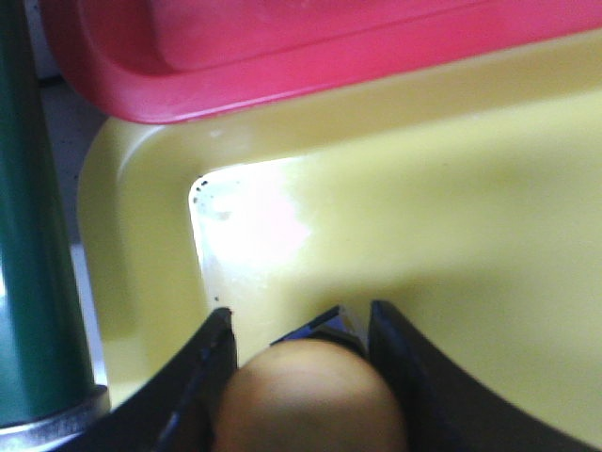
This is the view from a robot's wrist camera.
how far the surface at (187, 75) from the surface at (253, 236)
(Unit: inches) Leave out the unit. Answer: 2.3
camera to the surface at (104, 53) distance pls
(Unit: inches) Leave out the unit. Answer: 5.5
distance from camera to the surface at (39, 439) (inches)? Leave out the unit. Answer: 3.9
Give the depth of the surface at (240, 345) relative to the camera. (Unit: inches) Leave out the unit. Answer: 6.6
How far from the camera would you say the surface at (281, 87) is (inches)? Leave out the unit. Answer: 5.4
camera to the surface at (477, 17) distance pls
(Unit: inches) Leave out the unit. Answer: 5.2
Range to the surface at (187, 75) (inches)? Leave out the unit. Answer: 5.5
